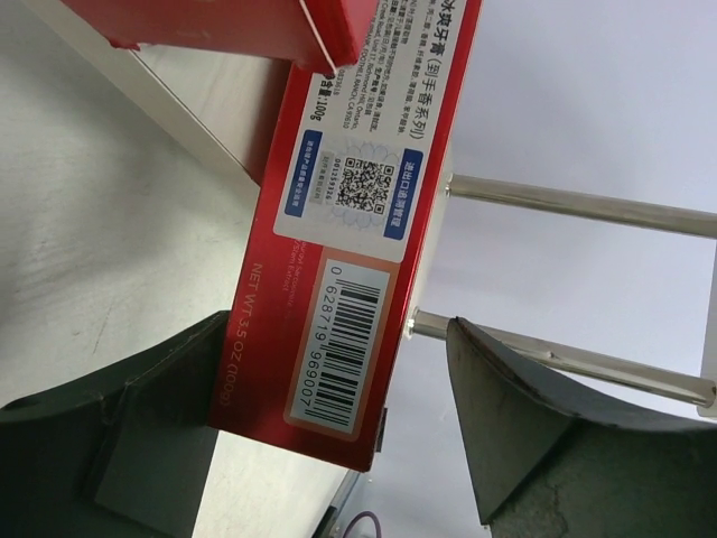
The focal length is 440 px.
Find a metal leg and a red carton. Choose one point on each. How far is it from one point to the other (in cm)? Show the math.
Metal leg: at (683, 387), depth ~ 38.3 cm
Red carton: at (350, 187), depth ~ 11.5 cm
Difference in the image plane ~ 31.5 cm
Depth difference = 38.3 - 11.5 = 26.8 cm
Distance = sqrt(difference in the image plane**2 + depth difference**2) = sqrt(31.5**2 + 26.8**2) = 41.4 cm
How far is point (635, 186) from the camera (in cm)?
53.5
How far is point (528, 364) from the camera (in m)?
0.099
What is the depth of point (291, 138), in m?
0.118
